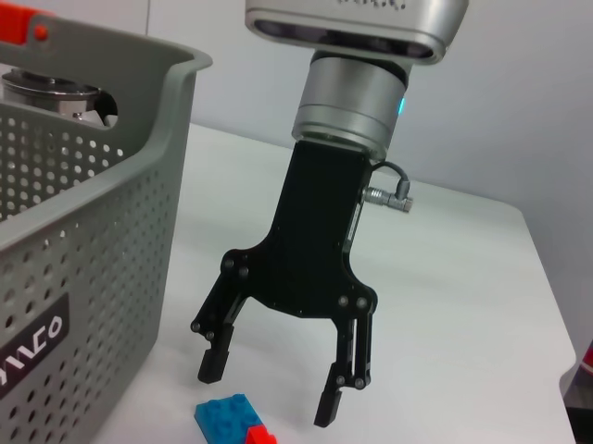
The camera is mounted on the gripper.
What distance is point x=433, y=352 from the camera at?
approximately 0.439 metres
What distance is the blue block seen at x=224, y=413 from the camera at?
approximately 0.321 metres
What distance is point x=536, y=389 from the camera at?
approximately 0.423 metres
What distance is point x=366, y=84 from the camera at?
approximately 0.286 metres
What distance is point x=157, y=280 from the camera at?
approximately 0.331 metres
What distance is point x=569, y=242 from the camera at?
approximately 0.830 metres
